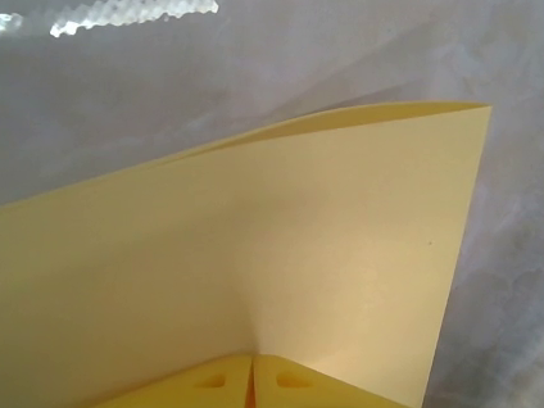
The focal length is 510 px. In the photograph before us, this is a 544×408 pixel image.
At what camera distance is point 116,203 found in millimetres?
64

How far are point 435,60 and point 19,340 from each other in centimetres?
8.6

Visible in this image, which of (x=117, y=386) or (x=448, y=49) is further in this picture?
(x=448, y=49)

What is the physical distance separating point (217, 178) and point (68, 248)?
0.074 feet

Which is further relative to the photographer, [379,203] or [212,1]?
[379,203]

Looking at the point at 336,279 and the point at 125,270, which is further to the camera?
the point at 336,279

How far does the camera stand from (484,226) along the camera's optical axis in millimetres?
134

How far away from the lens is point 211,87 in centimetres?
6.8

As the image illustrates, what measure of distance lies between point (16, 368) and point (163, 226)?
26mm

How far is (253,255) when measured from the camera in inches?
3.24

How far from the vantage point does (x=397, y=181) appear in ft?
0.327

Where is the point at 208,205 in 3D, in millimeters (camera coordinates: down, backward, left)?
(0, -73, 9)

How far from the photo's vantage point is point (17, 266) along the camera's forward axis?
59 mm

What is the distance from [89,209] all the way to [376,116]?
0.052 meters

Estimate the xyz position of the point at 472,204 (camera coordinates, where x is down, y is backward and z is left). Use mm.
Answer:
(0, -126, -49)

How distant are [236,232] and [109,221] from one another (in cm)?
2.1

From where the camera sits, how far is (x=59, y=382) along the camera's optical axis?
0.069 m

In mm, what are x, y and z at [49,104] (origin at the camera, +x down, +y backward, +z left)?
(-11, -56, 25)

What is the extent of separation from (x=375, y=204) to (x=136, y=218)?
49mm

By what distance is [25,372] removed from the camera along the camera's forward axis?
6.5 centimetres

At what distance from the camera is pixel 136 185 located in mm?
65
